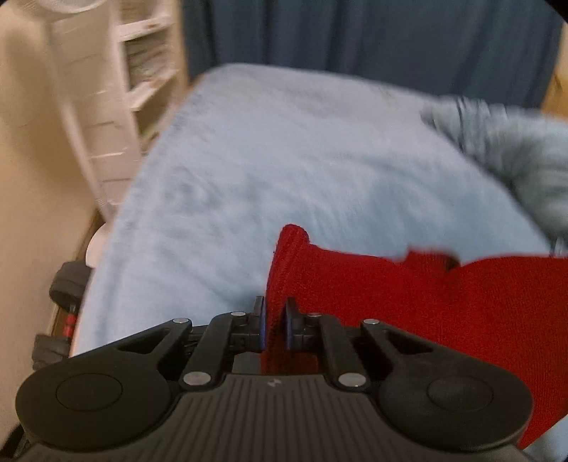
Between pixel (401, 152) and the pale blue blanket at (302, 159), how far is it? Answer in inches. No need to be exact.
11

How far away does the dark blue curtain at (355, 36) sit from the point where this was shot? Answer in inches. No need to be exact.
34

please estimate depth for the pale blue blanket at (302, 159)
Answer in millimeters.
503

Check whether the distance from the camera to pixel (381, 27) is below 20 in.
no

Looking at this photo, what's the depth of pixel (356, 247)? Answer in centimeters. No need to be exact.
36

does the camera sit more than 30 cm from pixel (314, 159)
yes

